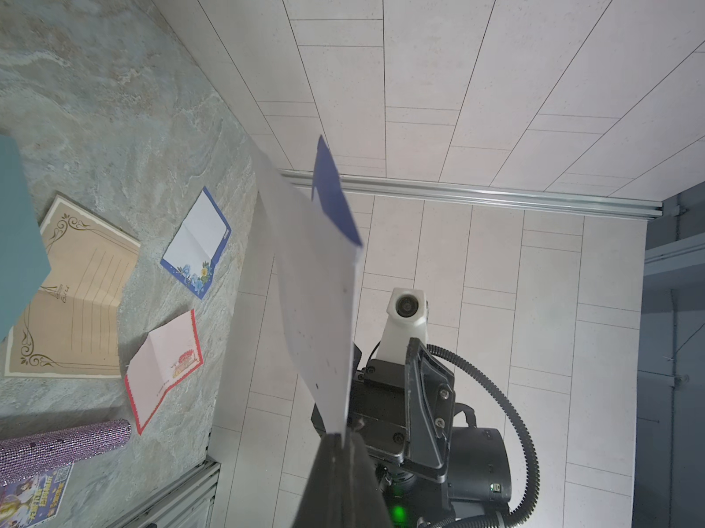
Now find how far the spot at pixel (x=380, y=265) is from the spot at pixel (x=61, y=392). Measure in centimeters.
roughly 59.8 cm
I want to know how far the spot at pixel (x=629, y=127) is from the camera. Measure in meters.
Somewhere near 0.484 m.
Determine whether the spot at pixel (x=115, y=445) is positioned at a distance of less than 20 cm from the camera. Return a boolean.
false
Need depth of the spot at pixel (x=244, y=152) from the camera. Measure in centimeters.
Looks like 66.8 cm.
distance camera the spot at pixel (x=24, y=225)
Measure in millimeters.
About 272 mm.
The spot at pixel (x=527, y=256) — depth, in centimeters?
Maybe 70.1 cm.
